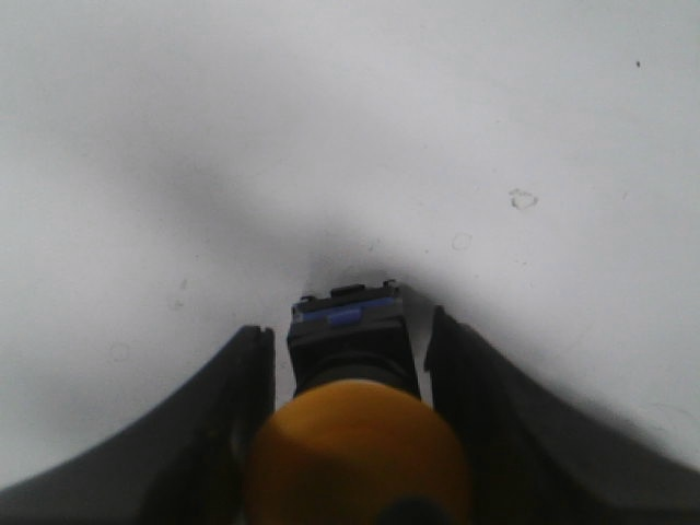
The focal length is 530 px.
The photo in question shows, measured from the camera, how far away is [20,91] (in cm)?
14.1

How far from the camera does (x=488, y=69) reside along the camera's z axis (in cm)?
16.4

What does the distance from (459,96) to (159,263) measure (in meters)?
0.101

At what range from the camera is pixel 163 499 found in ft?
0.212

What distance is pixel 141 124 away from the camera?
0.483ft

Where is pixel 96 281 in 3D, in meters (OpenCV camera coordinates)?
(-0.071, 0.012, 0.150)

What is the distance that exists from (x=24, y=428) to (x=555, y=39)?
19.3 cm

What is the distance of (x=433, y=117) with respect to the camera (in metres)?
0.162

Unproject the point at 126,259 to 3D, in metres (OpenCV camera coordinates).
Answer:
(-0.063, 0.006, 0.151)

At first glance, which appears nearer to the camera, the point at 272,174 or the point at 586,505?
the point at 586,505

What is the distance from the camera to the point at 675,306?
0.604 ft

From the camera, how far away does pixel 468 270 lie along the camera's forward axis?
0.557 ft

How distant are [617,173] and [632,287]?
3.8 cm

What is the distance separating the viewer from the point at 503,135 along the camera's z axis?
0.547 ft

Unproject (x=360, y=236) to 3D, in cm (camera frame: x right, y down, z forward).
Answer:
(0.3, 0.0, 16.2)

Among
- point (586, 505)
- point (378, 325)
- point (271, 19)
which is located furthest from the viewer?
point (271, 19)

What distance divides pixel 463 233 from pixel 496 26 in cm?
6.3

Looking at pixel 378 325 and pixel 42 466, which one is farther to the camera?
pixel 42 466

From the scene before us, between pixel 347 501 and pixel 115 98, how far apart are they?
117 millimetres

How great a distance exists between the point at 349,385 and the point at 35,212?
103 millimetres

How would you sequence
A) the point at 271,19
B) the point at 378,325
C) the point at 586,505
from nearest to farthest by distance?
the point at 586,505, the point at 378,325, the point at 271,19

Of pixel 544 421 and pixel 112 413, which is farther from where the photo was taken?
pixel 112 413

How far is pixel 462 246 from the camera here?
0.552 ft
